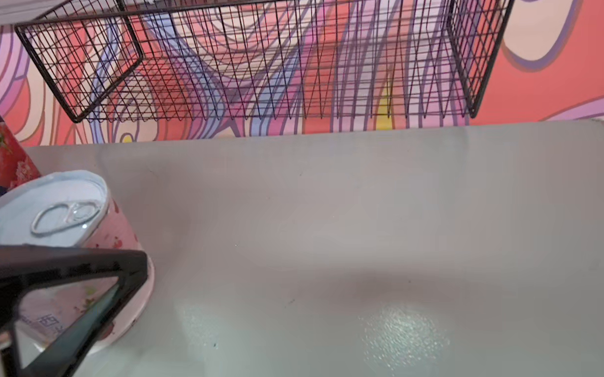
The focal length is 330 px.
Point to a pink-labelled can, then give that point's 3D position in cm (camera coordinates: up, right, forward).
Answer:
(66, 222), at (-1.5, -11.3, 14.5)

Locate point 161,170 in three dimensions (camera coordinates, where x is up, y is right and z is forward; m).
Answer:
(0.014, -0.122, 0.274)

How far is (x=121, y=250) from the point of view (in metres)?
0.14

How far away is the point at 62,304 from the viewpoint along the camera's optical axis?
0.443 ft

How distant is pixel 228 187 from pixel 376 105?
0.950 ft

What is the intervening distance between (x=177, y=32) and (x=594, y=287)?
18.75 inches

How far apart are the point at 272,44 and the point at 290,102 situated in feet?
0.25

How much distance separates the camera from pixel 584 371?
5.56 inches

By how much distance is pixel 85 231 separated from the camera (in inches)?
5.59

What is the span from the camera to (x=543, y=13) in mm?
386

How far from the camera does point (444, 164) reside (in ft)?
0.79

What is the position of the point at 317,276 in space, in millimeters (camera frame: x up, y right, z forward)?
(-46, 8, 183)

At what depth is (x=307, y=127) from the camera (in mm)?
506

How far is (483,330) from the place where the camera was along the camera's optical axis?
155mm

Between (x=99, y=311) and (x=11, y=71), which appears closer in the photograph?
(x=99, y=311)

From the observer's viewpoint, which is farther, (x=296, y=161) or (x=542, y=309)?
(x=296, y=161)

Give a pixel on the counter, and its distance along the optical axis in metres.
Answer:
[372, 237], 0.200 metres

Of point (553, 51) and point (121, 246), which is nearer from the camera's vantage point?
point (121, 246)

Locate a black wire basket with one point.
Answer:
(270,23)

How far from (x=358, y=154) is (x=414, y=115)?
247 mm
